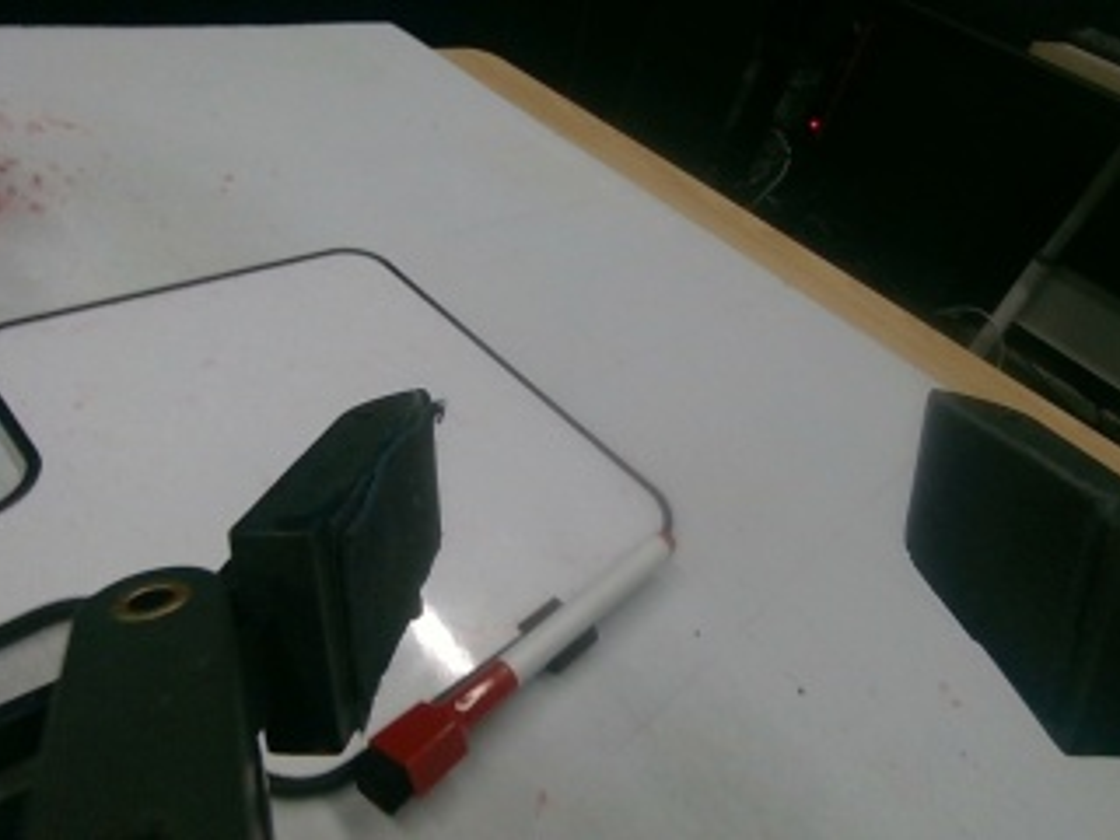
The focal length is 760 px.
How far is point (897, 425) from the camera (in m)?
0.369
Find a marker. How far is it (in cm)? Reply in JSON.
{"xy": [418, 747], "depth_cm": 18.1}
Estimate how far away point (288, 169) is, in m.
0.395
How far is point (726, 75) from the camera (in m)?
1.750
